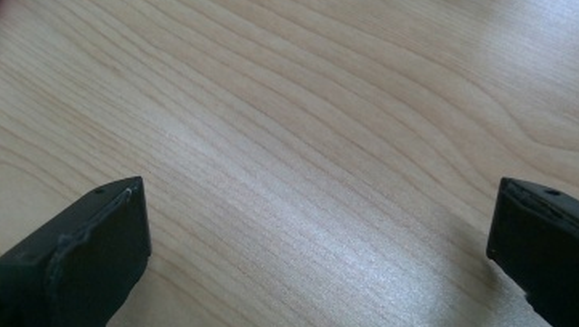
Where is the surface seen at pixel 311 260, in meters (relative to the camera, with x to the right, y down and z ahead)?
(0.006, 0.028, 0.101)

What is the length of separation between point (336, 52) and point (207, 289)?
100 millimetres

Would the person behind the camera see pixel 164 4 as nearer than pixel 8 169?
No

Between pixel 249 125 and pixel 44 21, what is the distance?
0.112 metres

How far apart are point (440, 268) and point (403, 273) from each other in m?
0.011

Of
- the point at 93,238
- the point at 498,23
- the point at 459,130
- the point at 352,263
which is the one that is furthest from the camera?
the point at 498,23

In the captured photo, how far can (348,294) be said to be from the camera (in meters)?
0.096

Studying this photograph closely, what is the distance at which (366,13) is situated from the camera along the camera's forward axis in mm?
151

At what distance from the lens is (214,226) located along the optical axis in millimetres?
106

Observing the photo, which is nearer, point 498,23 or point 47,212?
point 47,212

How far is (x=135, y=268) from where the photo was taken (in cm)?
7.7

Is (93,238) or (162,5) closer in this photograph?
(93,238)

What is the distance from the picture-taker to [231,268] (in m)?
0.100

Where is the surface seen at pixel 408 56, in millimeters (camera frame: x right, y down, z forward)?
(47, -42, 138)

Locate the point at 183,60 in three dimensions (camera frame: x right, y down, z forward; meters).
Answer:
(-0.043, -0.042, 0.140)

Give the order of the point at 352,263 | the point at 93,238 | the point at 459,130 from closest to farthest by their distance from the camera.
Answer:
the point at 93,238
the point at 352,263
the point at 459,130

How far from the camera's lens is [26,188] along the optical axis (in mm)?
114

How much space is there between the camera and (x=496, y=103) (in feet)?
0.414

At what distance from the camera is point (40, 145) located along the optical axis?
122mm

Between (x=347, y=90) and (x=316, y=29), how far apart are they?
0.114 feet

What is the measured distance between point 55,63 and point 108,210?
0.351 feet

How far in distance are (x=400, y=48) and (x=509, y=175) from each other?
2.48 inches

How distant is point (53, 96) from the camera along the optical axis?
133 millimetres
